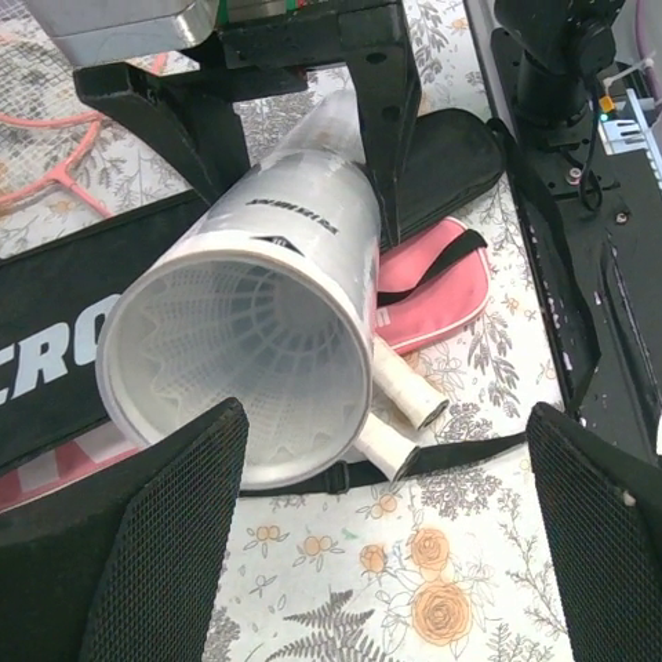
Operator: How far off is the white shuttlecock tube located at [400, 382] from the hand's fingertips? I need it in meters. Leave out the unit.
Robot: 0.27
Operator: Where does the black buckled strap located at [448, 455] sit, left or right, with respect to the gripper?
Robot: right
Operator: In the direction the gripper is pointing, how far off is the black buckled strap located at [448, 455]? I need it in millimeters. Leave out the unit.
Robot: 128
